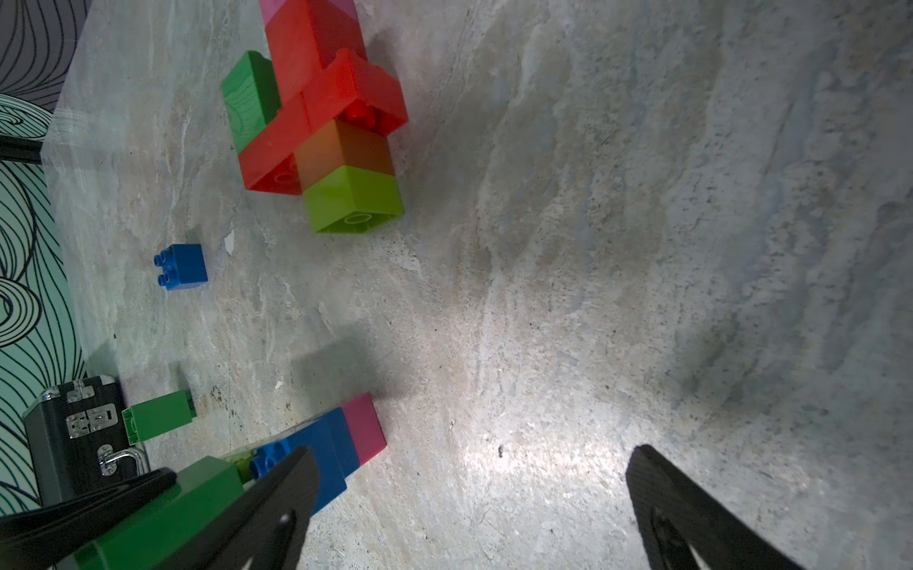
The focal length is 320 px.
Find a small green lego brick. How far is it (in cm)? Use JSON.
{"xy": [353, 200], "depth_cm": 14.2}
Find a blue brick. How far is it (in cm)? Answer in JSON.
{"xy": [182, 264], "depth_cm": 26.8}
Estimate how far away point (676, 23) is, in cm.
10.5
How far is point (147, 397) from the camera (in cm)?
38.3
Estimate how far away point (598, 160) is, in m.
0.120
